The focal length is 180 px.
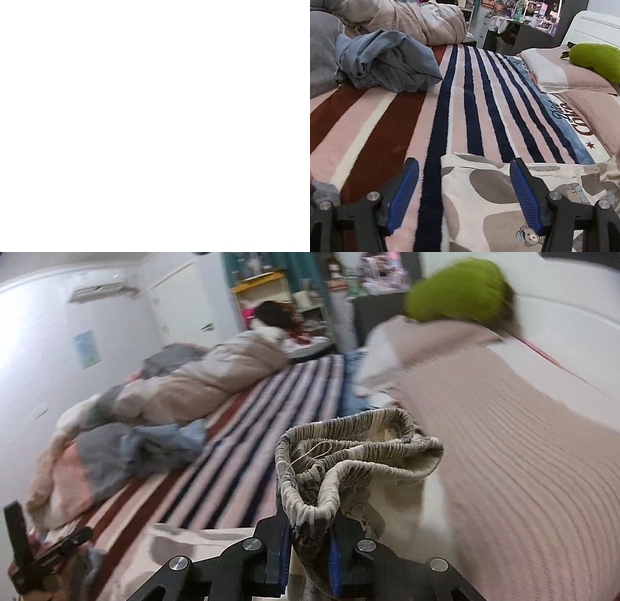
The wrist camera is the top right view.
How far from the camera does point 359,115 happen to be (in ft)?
1.027

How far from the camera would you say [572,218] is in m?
0.060

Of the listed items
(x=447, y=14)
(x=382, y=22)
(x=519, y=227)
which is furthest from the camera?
(x=447, y=14)

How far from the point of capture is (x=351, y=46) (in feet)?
1.072

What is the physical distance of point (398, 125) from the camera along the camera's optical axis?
330 mm

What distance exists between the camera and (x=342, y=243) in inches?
2.15

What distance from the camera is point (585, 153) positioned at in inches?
16.32

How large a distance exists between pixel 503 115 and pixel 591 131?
0.359 m

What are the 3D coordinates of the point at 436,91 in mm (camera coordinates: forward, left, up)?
(484, 79, 94)

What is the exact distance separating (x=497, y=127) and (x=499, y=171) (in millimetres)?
161

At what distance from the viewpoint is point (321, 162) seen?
19.7 centimetres

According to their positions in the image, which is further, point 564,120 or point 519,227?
point 564,120

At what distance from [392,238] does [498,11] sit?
9.376 ft

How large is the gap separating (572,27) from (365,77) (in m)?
1.552

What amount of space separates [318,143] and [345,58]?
22.3 cm

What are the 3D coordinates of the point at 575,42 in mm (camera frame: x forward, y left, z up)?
(1106, -882, 652)

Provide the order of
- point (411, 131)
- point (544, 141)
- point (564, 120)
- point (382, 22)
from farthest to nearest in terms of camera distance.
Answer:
point (564, 120) → point (382, 22) → point (544, 141) → point (411, 131)

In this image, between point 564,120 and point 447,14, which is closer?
point 564,120

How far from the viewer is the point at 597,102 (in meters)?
0.577

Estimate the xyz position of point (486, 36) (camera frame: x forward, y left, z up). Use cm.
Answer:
(232.4, -30.6, 128.0)

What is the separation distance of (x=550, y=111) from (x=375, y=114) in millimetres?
550

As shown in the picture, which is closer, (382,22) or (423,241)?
(423,241)

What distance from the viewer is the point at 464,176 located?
246 millimetres
